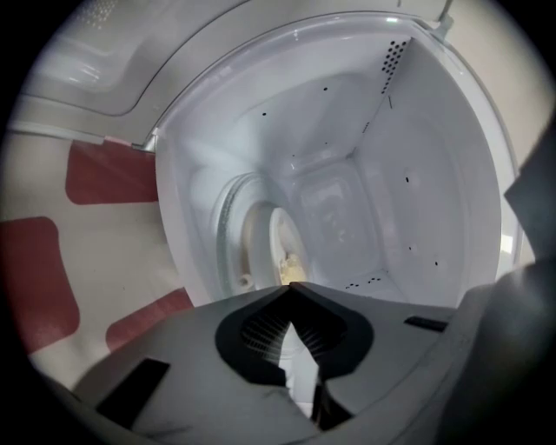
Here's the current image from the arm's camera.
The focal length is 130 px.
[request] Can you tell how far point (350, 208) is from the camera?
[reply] Approximately 10.8 in.
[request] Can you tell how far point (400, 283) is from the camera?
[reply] Approximately 7.6 in.
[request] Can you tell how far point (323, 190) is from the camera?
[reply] Approximately 11.4 in.
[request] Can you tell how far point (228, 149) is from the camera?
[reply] Approximately 4.6 in.
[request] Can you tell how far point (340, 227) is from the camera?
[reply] Approximately 11.2 in.
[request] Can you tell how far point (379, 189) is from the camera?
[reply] Approximately 8.1 in.
